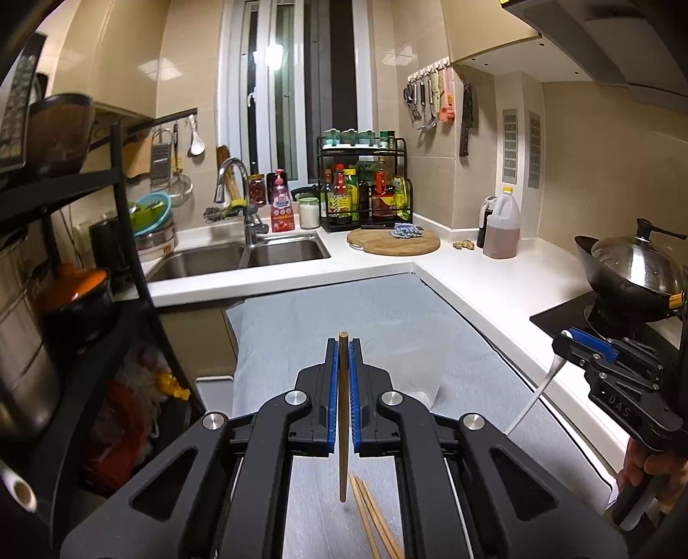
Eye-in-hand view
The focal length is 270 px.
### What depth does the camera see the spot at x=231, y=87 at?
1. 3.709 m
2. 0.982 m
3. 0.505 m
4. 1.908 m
2

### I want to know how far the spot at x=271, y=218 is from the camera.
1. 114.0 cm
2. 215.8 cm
1

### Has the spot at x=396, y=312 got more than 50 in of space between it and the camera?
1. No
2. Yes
1

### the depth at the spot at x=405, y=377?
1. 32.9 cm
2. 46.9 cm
1

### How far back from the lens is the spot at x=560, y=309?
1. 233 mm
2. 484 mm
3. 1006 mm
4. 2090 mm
2

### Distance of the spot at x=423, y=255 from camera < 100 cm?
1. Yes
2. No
1

